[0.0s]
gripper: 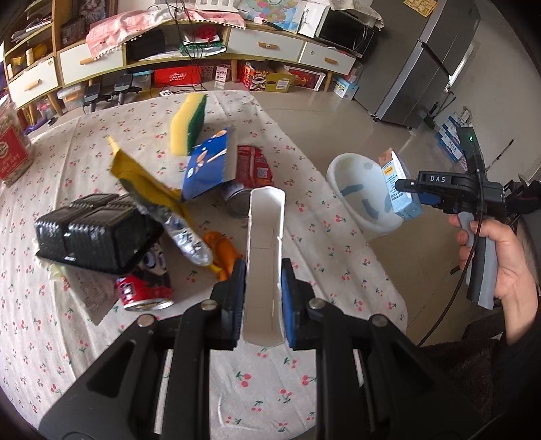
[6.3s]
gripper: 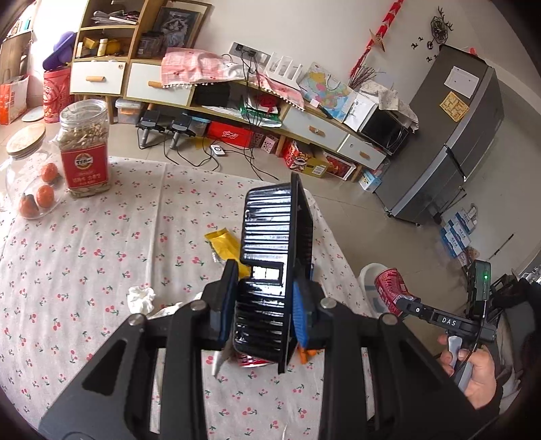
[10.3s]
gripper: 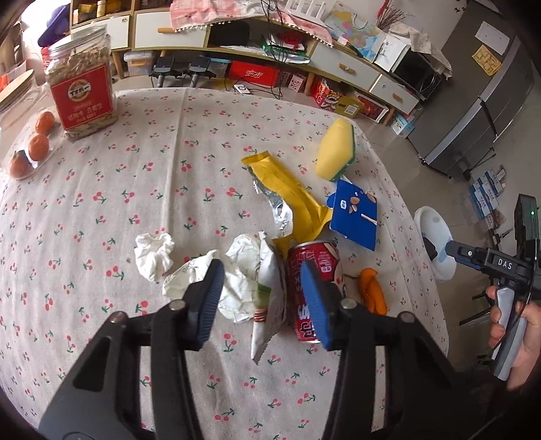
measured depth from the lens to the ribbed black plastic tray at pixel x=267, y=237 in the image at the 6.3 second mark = 4.4 inches.
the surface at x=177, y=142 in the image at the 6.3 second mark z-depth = 40.9 inches.
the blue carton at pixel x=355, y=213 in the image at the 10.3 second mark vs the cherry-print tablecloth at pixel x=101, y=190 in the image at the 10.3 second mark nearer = The cherry-print tablecloth.
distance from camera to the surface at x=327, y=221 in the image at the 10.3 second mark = 9.1 inches.
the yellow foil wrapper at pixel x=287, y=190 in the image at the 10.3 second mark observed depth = 9.1 inches.
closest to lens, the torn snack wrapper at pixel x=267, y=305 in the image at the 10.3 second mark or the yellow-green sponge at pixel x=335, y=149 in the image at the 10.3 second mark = The torn snack wrapper.
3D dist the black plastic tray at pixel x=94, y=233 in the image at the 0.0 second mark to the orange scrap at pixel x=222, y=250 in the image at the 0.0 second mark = 4.9 inches.
